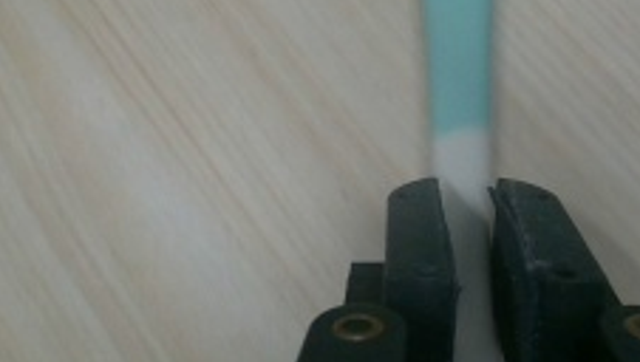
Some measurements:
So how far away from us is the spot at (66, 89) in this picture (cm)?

I'd estimate 13.9 cm.

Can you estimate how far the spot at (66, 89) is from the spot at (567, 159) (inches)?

About 4.1 in apart.

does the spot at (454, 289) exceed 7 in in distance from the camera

nope

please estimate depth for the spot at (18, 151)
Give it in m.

Maybe 0.139 m.

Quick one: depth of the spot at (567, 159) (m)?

The spot at (567, 159) sits about 0.110 m away.

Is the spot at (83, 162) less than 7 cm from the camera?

nope

